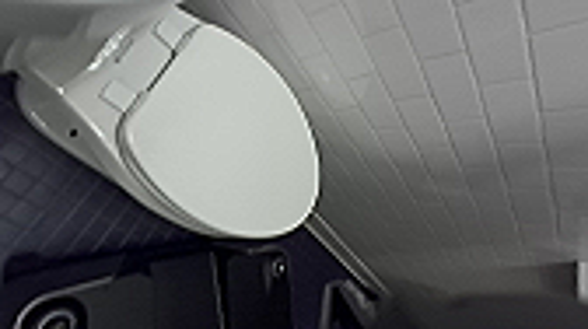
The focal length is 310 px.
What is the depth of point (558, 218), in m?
0.719
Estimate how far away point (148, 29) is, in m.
0.505
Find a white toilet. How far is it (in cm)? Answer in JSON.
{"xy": [148, 92], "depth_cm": 49.4}
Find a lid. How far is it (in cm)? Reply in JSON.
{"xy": [218, 141], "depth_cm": 56.0}
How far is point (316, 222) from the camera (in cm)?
139.9
